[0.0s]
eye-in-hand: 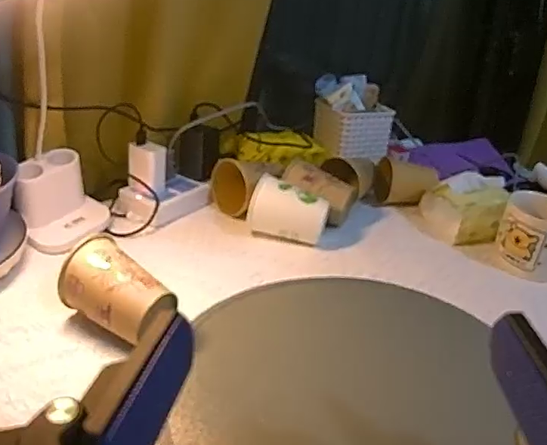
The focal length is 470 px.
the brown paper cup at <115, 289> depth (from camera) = 336 mm
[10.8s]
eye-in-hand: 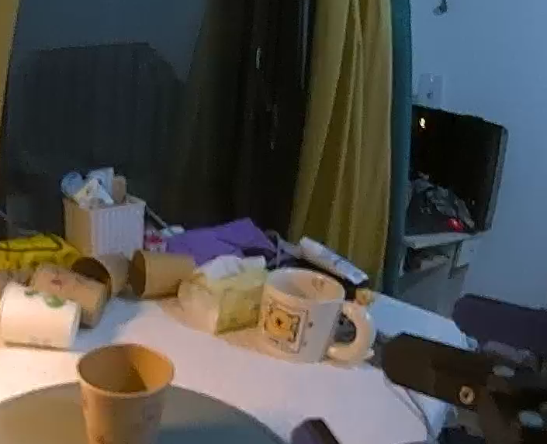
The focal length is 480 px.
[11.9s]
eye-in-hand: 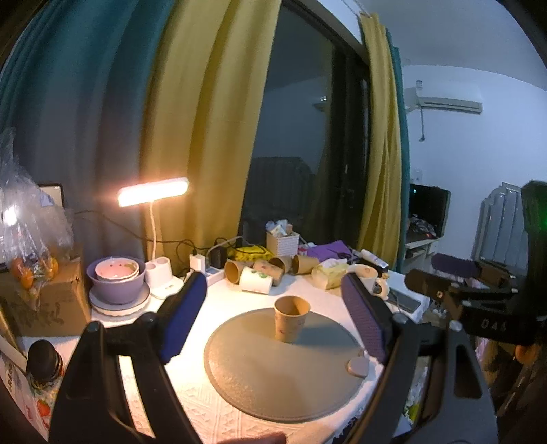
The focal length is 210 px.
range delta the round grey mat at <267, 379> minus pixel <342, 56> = -867 mm
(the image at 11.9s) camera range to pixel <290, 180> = 1191 mm
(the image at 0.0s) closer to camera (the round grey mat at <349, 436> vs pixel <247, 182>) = the round grey mat at <349, 436>
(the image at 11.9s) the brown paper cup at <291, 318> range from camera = 354 mm
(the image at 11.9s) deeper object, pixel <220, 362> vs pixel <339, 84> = pixel <339, 84>
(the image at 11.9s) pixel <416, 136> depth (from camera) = 1757 mm
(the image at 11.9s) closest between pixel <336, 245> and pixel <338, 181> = pixel <336, 245>
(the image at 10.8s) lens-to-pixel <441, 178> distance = 1951 mm
